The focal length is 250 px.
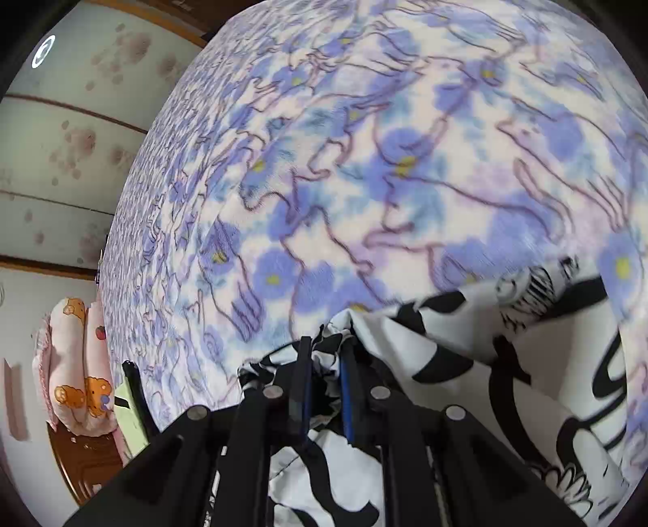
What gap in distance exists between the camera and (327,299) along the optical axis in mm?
170

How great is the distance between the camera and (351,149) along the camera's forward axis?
170 mm

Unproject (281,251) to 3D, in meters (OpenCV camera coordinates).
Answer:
(-0.035, -0.021, 0.193)

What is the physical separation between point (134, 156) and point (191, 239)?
175.8 centimetres

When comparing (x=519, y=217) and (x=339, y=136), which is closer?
(x=519, y=217)

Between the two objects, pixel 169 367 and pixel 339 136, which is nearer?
pixel 339 136

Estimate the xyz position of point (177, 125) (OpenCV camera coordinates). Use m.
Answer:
(-0.396, -0.408, 0.482)

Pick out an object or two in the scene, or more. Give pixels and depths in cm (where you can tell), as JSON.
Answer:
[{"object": "pink bear-print pillow", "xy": [77, 365]}, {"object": "bed", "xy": [365, 162], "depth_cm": 16.3}]

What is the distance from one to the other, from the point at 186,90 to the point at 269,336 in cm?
84.1

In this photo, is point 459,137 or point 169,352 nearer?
point 459,137

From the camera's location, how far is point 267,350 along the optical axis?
0.19 meters

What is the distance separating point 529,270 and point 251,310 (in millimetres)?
202

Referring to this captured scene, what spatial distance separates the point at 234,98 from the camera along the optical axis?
285 mm

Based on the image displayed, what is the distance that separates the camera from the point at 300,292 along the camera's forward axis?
7.13 inches

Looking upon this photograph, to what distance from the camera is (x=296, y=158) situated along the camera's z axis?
194 millimetres

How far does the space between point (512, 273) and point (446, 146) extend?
0.09m

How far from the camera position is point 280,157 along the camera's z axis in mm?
203

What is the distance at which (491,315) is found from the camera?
0.10 metres
